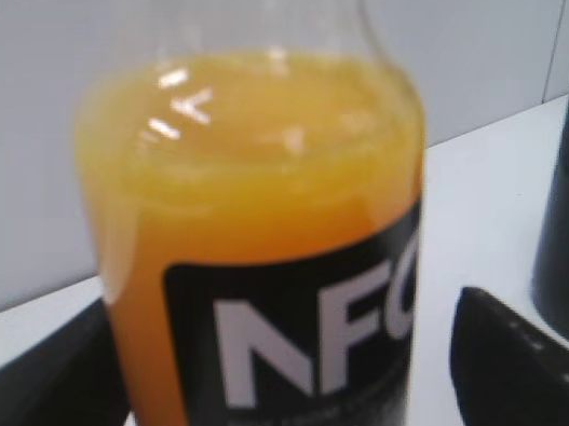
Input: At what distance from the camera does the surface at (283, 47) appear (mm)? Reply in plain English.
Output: The surface at (283, 47) lies at roughly 270 millimetres from the camera.
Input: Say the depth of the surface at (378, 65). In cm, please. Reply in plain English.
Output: Relative to the camera, the surface at (378, 65) sits at a depth of 31.2 centimetres.
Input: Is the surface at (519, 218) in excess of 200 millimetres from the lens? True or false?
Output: True.
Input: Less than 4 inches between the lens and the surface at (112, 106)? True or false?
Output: False.
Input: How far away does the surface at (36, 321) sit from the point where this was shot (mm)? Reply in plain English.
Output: In this image, the depth of the surface at (36, 321) is roughly 219 millimetres.
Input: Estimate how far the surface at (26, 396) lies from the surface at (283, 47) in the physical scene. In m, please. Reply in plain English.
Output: The actual distance between the surface at (283, 47) and the surface at (26, 396) is close to 0.226 metres.
